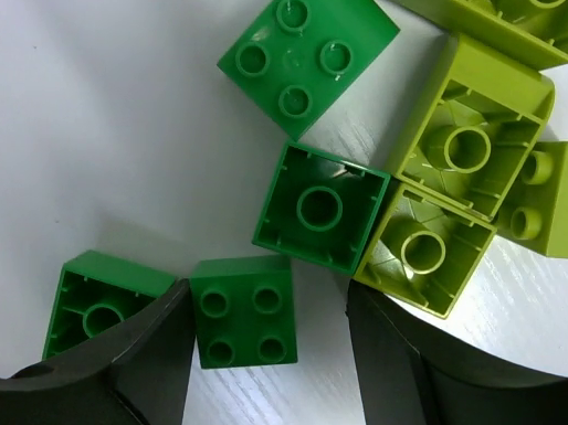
Under 10in from the camera, the spot at (85, 9)? Answer yes or no.
yes
Distance of the spot at (213, 327) relative to the spot at (199, 97) (inches)? Round it. Just the number.
3
Along the viewing direction, how far away is the spot at (199, 97) (inches)? Round it. Just the number.
6
Say the depth of the spot at (273, 183). Answer in inches. Round it. Just the number.
5
What's the distance to the spot at (198, 96) from the camera position (inches)? Round it. Just the number.
6
Is it more than 8in from the camera to the spot at (315, 344)? Answer yes or no.
no
I want to know how far the spot at (213, 327) is from the camera. Answer in inches. Round it. Just the number.
5
How far do you reckon the spot at (85, 9) is from the spot at (273, 183) (inches)? Round it. Just the number.
3
